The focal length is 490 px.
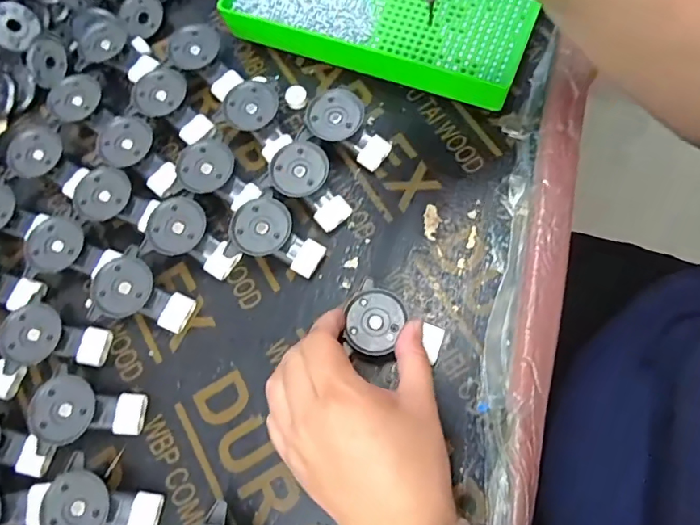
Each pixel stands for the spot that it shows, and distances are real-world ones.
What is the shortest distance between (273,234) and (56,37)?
28.5 centimetres

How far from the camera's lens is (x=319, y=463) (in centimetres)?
26.5

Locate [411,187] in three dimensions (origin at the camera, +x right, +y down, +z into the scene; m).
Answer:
(0.047, -0.058, 0.379)

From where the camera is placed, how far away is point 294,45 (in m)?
0.407

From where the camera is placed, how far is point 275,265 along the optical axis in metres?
0.376

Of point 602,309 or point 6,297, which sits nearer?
point 6,297

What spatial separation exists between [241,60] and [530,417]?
1.211 feet

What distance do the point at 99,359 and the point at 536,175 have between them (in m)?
0.344

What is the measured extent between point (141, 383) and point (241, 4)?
312 mm

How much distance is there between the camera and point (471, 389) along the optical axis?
33.0 cm

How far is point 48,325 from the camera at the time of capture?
0.354 m

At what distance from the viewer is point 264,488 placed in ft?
1.076

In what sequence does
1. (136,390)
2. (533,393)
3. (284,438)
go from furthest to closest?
(136,390) → (533,393) → (284,438)

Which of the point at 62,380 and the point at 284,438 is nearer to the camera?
the point at 284,438

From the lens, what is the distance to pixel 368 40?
409 mm

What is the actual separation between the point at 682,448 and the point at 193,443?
295 millimetres

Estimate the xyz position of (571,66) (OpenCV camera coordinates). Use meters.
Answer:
(0.174, -0.154, 0.383)

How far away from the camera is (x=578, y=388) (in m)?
0.401

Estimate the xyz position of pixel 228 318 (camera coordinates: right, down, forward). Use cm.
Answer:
(-8.9, 4.1, 36.6)

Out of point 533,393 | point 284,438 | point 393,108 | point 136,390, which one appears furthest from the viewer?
point 393,108

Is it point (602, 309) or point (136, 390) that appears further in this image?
point (602, 309)

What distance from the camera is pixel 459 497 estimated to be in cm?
31.2

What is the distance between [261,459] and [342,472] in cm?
9.6
